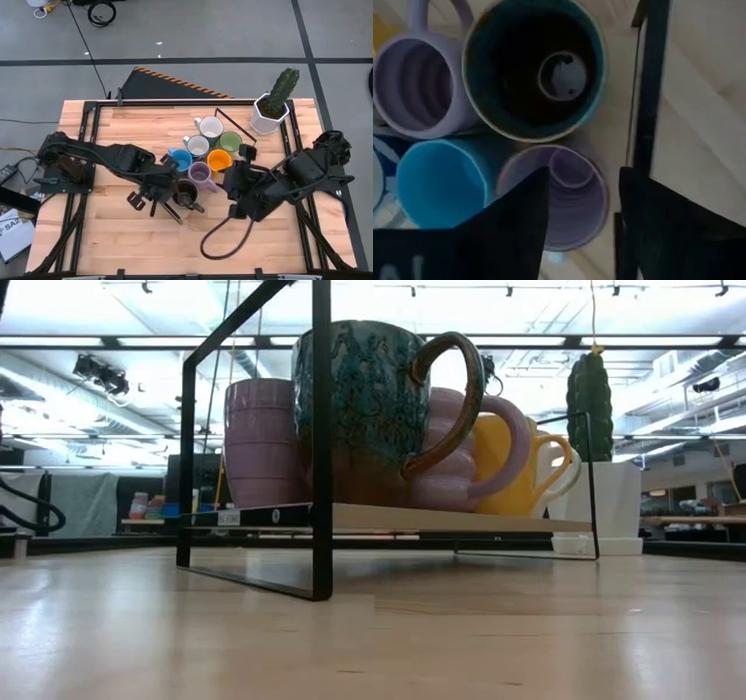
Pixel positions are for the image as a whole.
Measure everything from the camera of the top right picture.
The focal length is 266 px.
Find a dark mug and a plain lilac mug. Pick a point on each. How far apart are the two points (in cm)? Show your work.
Dark mug: at (534, 63), depth ~ 27.1 cm
Plain lilac mug: at (567, 189), depth ~ 25.6 cm
Gap across the image ~ 13.0 cm
Depth gap = 27.1 - 25.6 = 1.5 cm
Distance = sqrt(gap across the image**2 + depth gap**2) = sqrt(13.0**2 + 1.5**2) = 13.1 cm
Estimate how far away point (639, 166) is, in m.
0.135
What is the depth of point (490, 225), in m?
0.060
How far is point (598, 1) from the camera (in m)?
0.300
